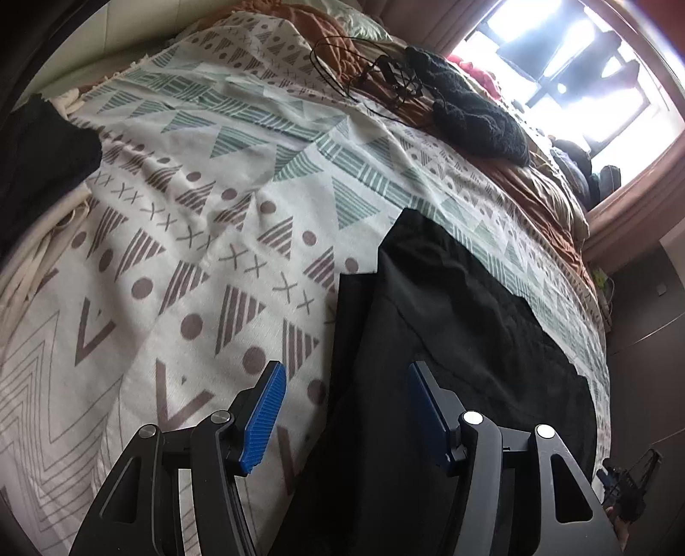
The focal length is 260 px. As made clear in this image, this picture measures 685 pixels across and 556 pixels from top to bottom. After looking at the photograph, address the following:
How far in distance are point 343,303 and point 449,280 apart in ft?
0.35

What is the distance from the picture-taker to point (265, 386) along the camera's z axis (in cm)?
9.4

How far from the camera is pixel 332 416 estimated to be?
151 millimetres

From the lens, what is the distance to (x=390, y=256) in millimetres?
227

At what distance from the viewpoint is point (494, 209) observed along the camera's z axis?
49.0 cm

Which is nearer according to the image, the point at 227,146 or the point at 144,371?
the point at 144,371

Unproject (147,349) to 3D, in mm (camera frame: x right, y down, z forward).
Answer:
(-112, 30, 119)

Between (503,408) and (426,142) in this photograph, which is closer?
(503,408)

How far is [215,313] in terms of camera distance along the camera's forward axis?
0.500ft

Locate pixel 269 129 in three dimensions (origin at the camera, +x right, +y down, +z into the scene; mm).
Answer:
(-93, -211, 274)

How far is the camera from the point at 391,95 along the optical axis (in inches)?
19.66

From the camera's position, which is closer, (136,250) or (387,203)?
(136,250)

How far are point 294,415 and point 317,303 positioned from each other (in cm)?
8.5

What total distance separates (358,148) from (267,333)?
304 mm

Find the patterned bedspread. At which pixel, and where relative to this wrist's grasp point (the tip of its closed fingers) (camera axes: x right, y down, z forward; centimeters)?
[180,239], offset (-12.2, -7.9, 3.7)

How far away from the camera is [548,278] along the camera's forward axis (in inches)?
20.15

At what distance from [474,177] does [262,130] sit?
456mm

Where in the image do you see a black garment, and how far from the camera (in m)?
[450, 324], 0.216 m

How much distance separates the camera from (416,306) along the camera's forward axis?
0.20 m
